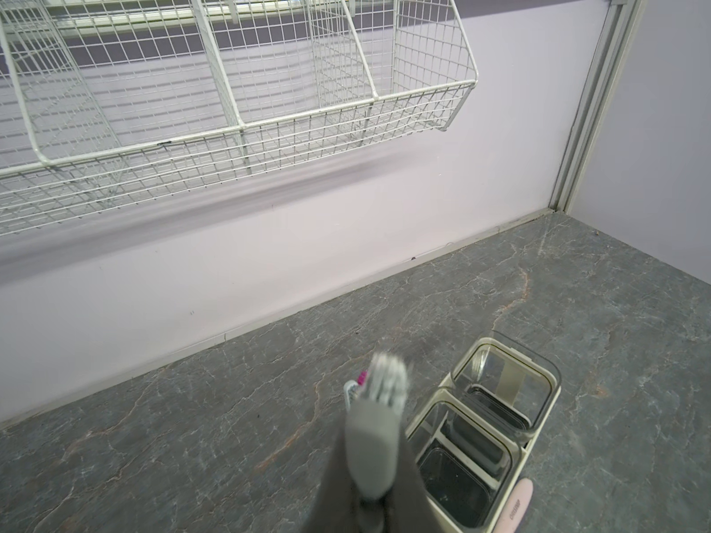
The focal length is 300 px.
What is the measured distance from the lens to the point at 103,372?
1.468 ft

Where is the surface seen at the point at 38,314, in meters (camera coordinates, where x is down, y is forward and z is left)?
(0.056, 0.382, 0.392)

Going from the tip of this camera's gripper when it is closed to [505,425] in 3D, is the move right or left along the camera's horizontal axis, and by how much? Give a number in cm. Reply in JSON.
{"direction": "right", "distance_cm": 11.8}

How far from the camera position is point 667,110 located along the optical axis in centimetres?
48.6

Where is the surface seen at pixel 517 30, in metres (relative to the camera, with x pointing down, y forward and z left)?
(-0.344, 0.454, -0.252)

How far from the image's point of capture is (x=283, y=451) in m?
0.340

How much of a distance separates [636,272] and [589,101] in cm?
32.0

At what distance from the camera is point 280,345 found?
1.481 ft

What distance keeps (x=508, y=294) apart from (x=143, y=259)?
1.761ft

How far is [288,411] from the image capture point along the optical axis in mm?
374

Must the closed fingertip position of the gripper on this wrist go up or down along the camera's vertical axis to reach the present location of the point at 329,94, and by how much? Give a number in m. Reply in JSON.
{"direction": "up", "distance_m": 0.255}

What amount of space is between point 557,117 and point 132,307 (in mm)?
792

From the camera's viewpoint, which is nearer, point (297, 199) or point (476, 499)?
point (476, 499)

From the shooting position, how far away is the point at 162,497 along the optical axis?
31.9 centimetres

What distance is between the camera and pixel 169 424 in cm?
37.7

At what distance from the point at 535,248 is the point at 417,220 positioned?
23.2 cm

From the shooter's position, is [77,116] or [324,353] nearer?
[77,116]

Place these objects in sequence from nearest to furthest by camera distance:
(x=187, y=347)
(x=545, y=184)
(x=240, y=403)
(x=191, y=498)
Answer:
(x=191, y=498) → (x=240, y=403) → (x=187, y=347) → (x=545, y=184)

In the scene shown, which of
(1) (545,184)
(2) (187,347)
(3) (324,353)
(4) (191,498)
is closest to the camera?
(4) (191,498)

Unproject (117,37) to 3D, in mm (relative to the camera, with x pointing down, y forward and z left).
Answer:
(-193, 272, 214)

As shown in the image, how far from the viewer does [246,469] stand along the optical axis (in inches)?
13.02

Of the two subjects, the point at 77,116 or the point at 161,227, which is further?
the point at 161,227

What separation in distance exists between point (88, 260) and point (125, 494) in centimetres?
25.3

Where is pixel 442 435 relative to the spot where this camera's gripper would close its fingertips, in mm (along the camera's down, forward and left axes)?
(118, 220, -90)

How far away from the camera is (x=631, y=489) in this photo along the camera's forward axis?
28.1 cm

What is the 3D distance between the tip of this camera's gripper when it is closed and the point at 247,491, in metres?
0.298

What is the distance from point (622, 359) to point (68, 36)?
669mm
